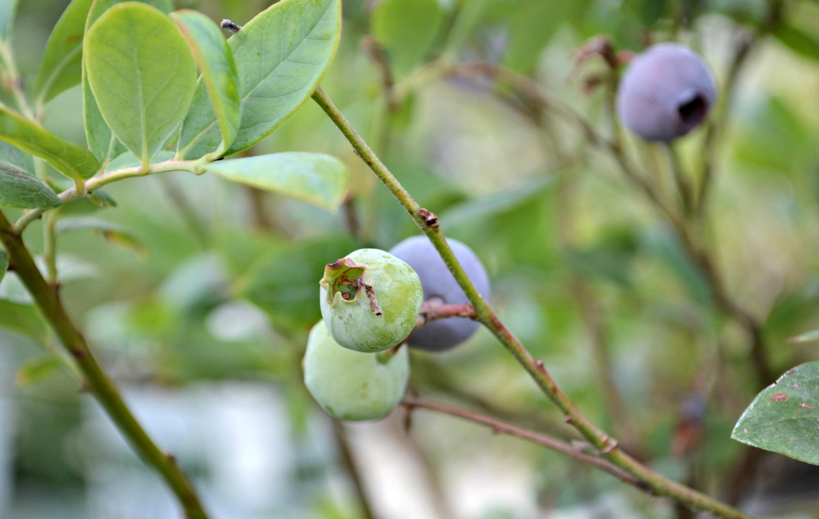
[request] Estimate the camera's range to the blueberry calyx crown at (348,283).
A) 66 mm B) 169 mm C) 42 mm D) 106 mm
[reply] D
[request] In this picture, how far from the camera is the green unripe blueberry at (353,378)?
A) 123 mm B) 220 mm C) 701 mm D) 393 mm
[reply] A
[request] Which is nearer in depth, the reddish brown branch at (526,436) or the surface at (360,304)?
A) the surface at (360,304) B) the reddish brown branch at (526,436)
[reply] A
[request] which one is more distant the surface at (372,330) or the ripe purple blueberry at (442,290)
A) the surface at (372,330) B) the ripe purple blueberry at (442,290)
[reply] B
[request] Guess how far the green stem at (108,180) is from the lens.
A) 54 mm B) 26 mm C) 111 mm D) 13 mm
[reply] C
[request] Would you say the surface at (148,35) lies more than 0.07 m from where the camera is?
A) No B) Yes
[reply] B
